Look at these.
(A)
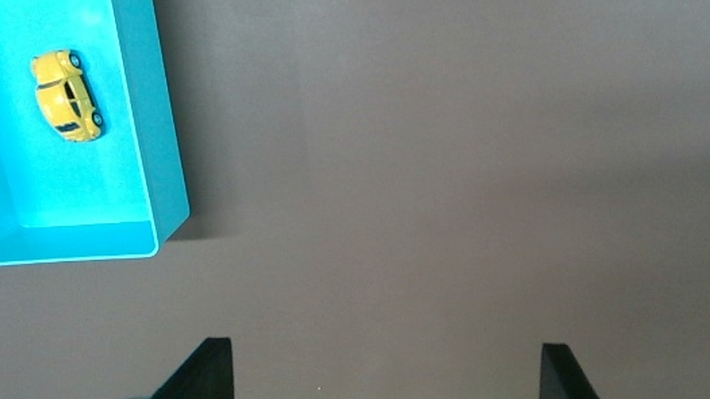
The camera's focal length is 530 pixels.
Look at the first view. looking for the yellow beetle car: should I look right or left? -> Left.
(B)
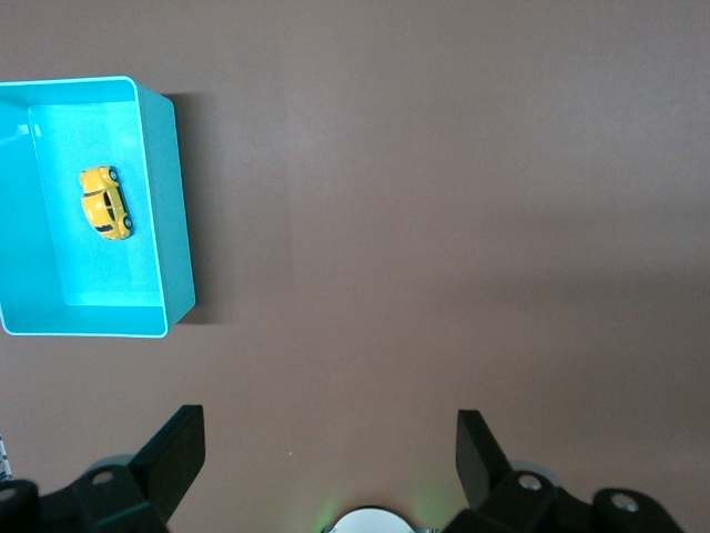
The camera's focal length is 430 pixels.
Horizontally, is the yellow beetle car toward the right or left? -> Left.
